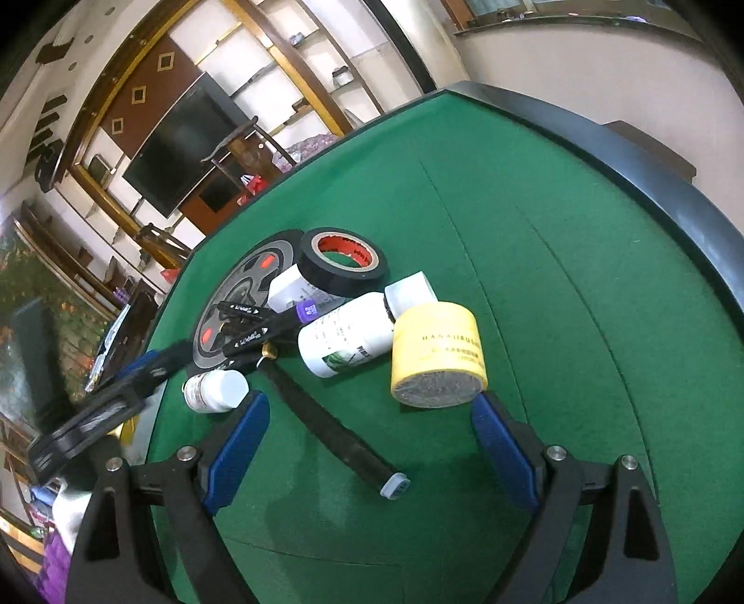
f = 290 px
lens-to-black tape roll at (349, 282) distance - 17.2 cm
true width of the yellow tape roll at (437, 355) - 3.7 cm
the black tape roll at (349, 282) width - 5.8 cm
